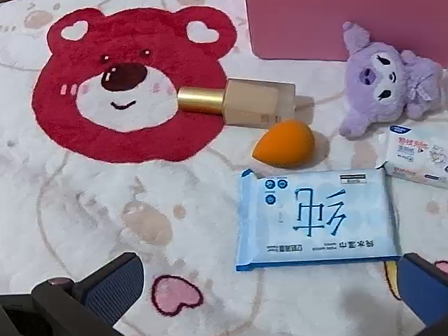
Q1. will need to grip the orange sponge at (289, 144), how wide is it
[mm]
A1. 52

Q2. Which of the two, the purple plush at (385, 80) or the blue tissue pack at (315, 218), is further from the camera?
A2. purple plush

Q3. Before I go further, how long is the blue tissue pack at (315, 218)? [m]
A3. 0.124

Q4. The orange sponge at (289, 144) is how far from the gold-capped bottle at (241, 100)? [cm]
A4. 6.8

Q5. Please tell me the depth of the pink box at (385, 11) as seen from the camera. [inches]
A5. 13.7

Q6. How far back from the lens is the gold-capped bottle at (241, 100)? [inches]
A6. 14.2

